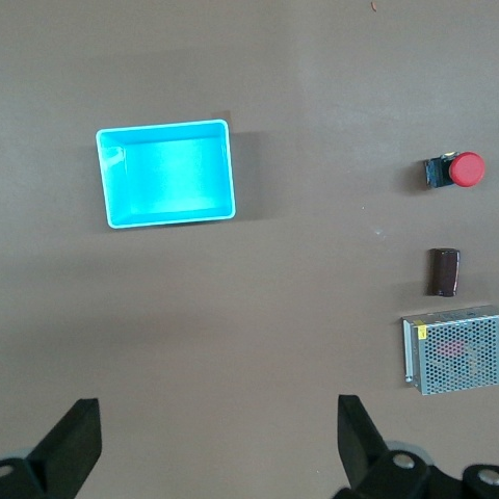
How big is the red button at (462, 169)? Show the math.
True span: about 4.0 cm
Opposite edges: (449, 169), (484, 169)
Span in the image = 484 - 449 = 35 px
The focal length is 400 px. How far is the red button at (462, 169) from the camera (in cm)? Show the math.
Depth = focal length * true span / span in the image = 400 * 4.0 / 35 = 45.7 cm
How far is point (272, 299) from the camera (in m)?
0.545
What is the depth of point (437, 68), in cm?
50.1
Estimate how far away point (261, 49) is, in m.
0.492
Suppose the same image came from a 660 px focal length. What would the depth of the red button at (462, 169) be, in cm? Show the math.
Depth = focal length * true span / span in the image = 660 * 4.0 / 35 = 75.4 cm
